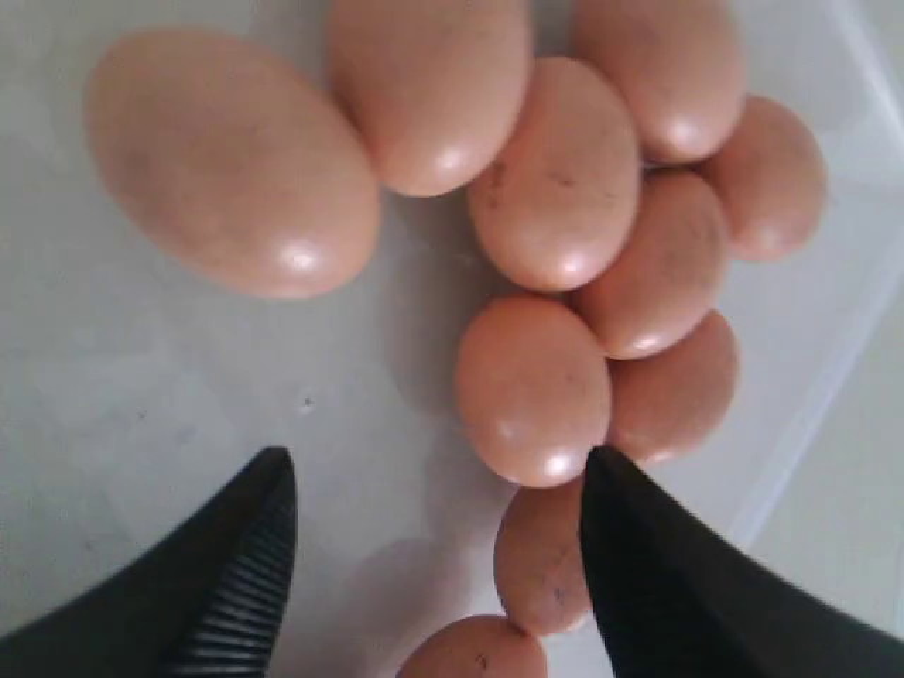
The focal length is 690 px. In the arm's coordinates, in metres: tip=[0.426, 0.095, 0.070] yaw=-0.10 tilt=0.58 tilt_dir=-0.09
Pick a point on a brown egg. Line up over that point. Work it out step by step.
Brown egg: at (554, 205)
Going straight down, the gripper lands at: (282, 345)
Error right in the picture ~ 0.052 m
Error up in the picture ~ 0.039 m
Picture right, in the arm's axes = (cos(yaw), sin(yaw)) = (cos(-0.10), sin(-0.10)) = (0.995, -0.100)
Picture up, in the arm's axes = (-sin(yaw), cos(yaw)) = (0.100, 0.995)
Move = error right * picture right + error up * picture up = 0.052 * (0.995, -0.100) + 0.039 * (0.100, 0.995) = (0.056, 0.034) m
Target = tip + move = (0.426, 0.095) + (0.056, 0.034) = (0.482, 0.129) m
Length of the move = sqrt(0.056**2 + 0.034**2) = 0.066 m
Already lined up (within 0.02 m)? 0.066 >= 0.02, so no
